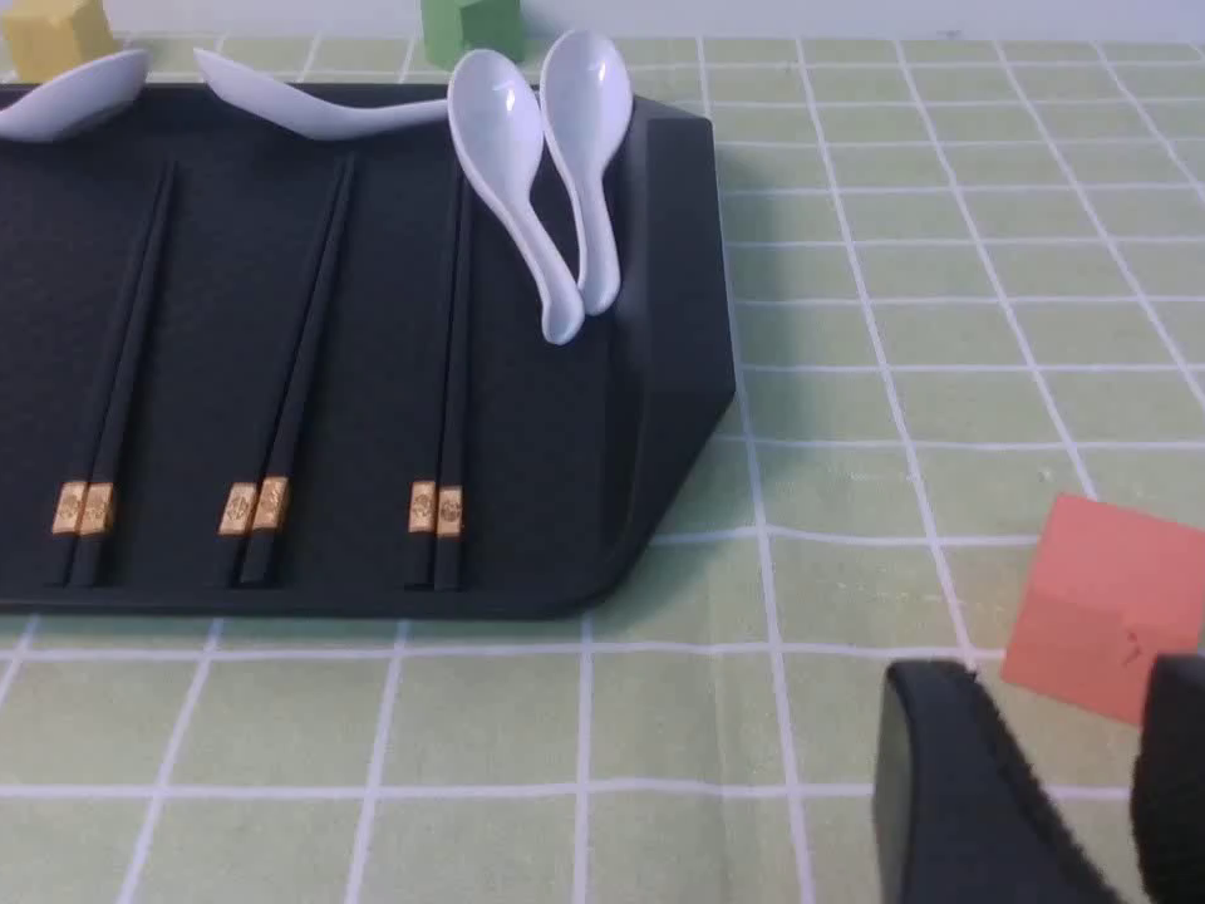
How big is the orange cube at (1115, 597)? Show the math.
True size ≈ 5.1 cm
Edges: (1081, 708), (1143, 512)
Apparent size = √((1143 − 1081)² + (708 − 512)²) = 206 px
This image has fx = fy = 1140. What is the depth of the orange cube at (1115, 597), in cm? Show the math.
Depth = focal length × true size / apparent size = 1140 × 5.1 / 206 = 28.2 cm
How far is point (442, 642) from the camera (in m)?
0.303
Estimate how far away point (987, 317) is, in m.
0.405
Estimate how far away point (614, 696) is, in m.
0.290
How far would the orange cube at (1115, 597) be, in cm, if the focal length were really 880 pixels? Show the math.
Depth = focal length × true size / apparent size = 880 × 5.1 / 206 = 21.8 cm
